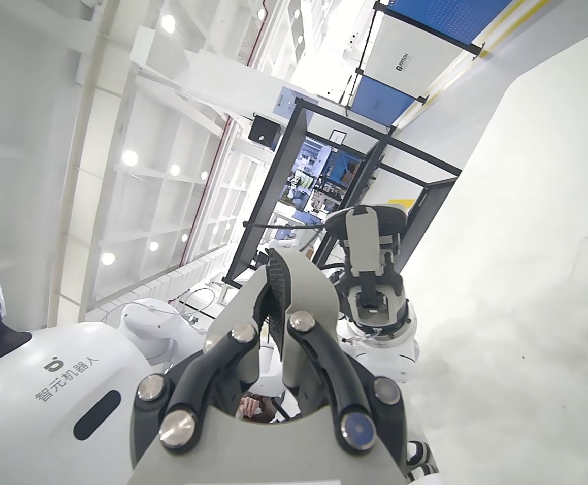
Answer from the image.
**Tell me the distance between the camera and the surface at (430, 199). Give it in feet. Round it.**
3 feet

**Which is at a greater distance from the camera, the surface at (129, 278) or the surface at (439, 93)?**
the surface at (129, 278)

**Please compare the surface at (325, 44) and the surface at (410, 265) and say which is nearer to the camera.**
the surface at (410, 265)

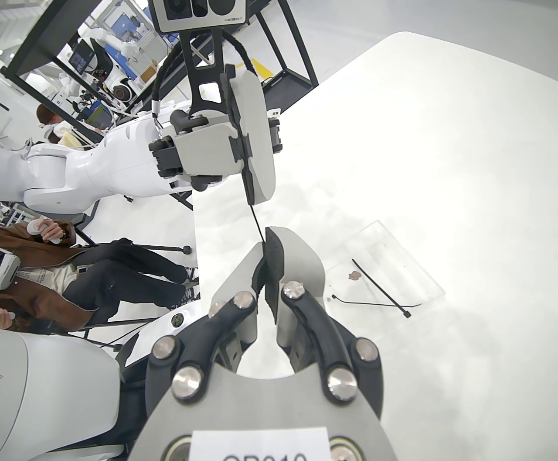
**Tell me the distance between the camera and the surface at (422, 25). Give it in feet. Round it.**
4 feet

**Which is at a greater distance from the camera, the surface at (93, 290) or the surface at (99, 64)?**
the surface at (99, 64)

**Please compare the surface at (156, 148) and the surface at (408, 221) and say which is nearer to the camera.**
the surface at (156, 148)

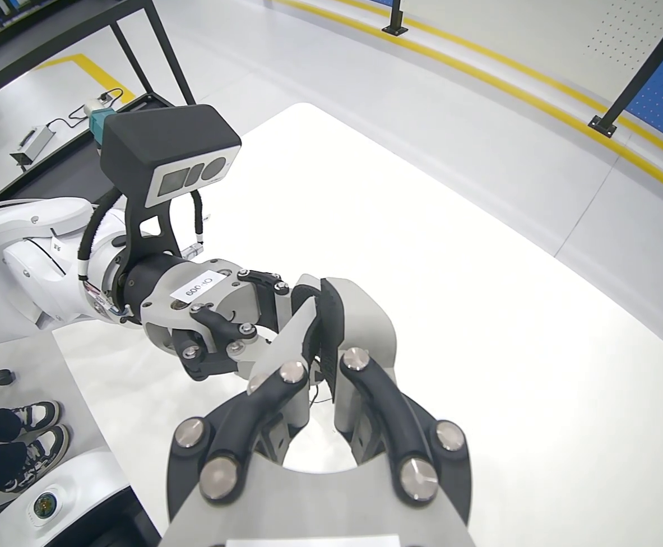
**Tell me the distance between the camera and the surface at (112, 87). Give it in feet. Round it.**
5 feet

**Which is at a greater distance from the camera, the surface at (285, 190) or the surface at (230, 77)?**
the surface at (230, 77)

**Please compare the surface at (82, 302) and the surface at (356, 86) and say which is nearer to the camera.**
the surface at (82, 302)

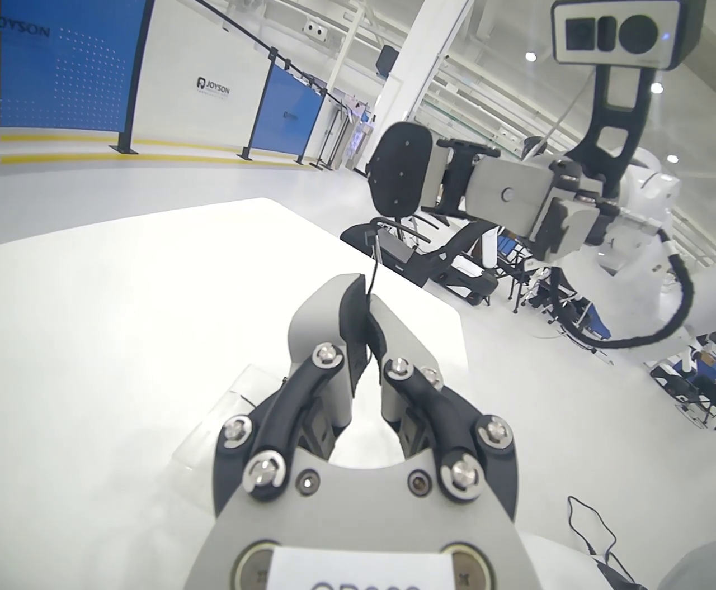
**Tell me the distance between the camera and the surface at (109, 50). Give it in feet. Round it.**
5 feet

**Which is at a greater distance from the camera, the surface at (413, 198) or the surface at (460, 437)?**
the surface at (413, 198)

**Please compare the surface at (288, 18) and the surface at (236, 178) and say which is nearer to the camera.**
the surface at (236, 178)

